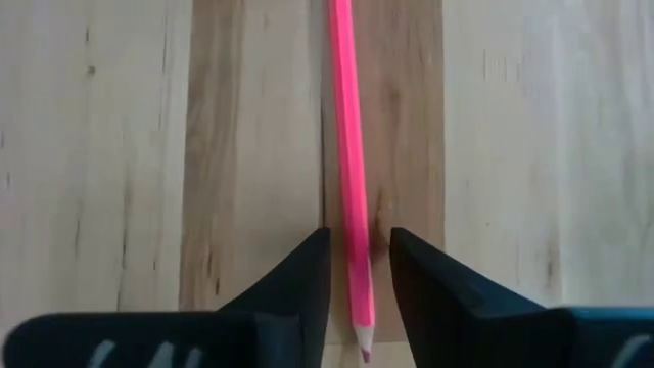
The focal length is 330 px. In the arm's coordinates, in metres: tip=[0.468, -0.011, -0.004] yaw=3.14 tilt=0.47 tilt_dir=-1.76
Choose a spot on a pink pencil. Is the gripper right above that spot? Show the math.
Pink pencil: pixel (347, 153)
Spot straight below the gripper: (365, 241)
Offset right in the image ≈ -0.006 m
Offset up in the image ≈ 0.028 m
Image right, in the arm's axes = (cos(yaw), sin(yaw)) = (cos(3.14), sin(3.14)) = (-1.000, 0.002)
Image up, in the arm's axes = (-sin(yaw), cos(yaw)) = (-0.002, -1.000)
Move = offset right × image right + offset up × image up = -0.006 × (-1.000, 0.002) + 0.028 × (-0.002, -1.000) = (0.006, -0.028) m
Target = tip + move = (0.468, -0.011) + (0.006, -0.028) = (0.474, -0.039) m
Length of the move = √(0.006² + (-0.028)²) = 0.029 m
Lined up (within 0.02 m)? 0.029 ≥ 0.02, so no
